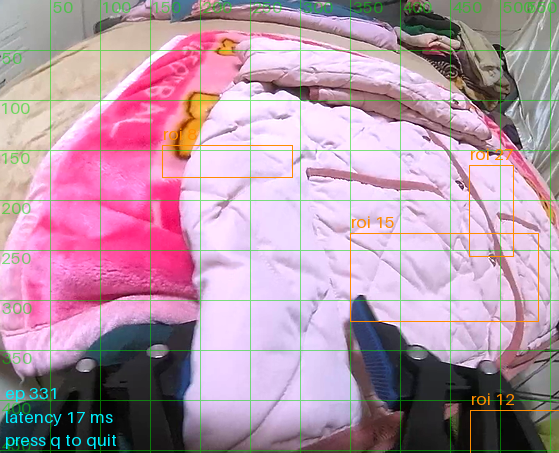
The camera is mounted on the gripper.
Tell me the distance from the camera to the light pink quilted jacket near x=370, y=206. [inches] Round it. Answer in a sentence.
From the lens, the light pink quilted jacket near x=370, y=206 is about 7 inches away.
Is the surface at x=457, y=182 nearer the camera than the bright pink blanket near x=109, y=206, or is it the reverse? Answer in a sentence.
Comparing the surface at x=457, y=182 with the bright pink blanket near x=109, y=206, the nearer to the camera is the bright pink blanket near x=109, y=206.
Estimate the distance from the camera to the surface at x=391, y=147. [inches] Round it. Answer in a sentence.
In camera coordinates, the surface at x=391, y=147 has a depth of 10 inches.
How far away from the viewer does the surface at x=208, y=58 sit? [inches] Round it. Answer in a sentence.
Measured from the camera, the surface at x=208, y=58 is 17 inches away.
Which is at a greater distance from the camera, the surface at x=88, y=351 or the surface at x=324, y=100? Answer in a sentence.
Seen from the camera, of the surface at x=88, y=351 and the surface at x=324, y=100 the further one is the surface at x=324, y=100.
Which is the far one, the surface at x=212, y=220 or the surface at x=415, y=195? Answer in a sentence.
Between the surface at x=212, y=220 and the surface at x=415, y=195, the object deeper in the scene is the surface at x=415, y=195.
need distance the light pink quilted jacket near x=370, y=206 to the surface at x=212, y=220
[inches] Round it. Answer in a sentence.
The estimated distance from the surface at x=212, y=220 to the light pink quilted jacket near x=370, y=206 is 5 inches.
